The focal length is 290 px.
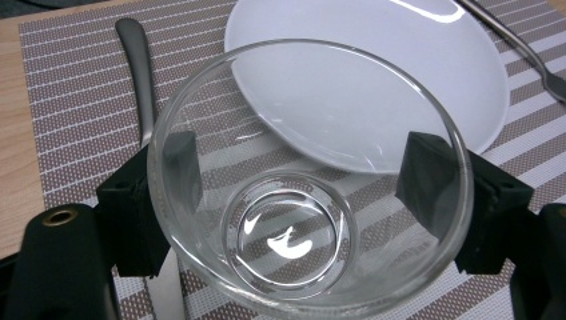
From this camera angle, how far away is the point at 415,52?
0.759 ft

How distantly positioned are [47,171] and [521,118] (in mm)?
320

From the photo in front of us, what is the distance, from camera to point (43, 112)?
17.9 centimetres

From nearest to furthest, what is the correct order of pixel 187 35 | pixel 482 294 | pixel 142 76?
pixel 482 294, pixel 142 76, pixel 187 35

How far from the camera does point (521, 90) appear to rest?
230 mm

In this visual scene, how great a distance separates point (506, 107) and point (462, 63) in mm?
51

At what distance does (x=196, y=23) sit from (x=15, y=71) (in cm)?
12.6

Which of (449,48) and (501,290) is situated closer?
(501,290)

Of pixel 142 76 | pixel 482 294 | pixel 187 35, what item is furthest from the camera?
pixel 187 35

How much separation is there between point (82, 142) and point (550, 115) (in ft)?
1.085

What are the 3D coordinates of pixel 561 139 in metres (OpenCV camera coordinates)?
(0.204, -0.015, 0.211)

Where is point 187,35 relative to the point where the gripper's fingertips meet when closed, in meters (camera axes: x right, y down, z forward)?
(-0.078, -0.091, 0.114)

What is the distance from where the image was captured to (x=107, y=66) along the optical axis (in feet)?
0.657

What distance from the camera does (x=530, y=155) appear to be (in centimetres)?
20.1

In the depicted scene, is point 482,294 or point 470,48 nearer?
point 482,294

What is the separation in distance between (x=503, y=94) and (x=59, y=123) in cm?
29.3

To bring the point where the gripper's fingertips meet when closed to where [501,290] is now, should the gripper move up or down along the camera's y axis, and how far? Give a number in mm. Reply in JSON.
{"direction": "down", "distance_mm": 76}

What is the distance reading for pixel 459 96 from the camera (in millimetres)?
209

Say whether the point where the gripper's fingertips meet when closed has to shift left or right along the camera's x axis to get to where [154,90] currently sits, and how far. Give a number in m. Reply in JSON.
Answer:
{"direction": "left", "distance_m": 0.091}

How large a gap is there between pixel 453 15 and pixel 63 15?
0.308 m

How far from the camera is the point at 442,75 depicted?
0.726 feet

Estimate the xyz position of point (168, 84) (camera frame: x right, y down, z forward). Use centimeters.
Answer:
(-7.9, -5.2, 19.8)

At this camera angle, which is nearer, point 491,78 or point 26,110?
point 26,110

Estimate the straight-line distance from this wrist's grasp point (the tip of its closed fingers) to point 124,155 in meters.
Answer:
0.118

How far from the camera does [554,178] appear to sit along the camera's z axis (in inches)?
7.67

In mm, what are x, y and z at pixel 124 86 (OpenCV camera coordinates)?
(-107, -50, 194)

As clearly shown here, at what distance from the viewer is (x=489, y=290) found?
0.514ft
